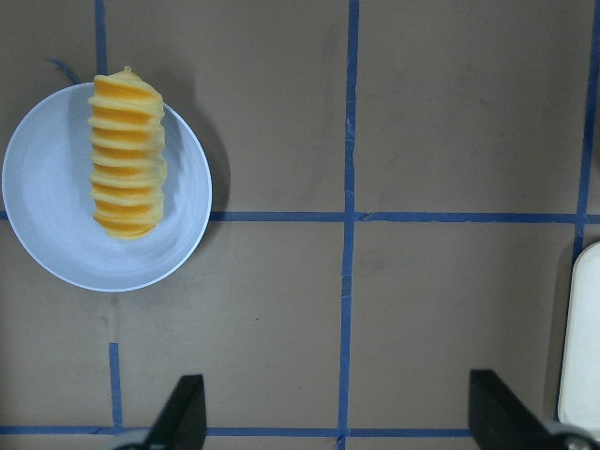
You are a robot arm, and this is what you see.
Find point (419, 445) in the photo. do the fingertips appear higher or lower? higher
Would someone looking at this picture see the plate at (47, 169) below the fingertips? no
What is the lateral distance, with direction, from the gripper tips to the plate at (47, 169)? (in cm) 26.8 cm left
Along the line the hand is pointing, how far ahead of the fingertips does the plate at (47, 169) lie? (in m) 0.285 m
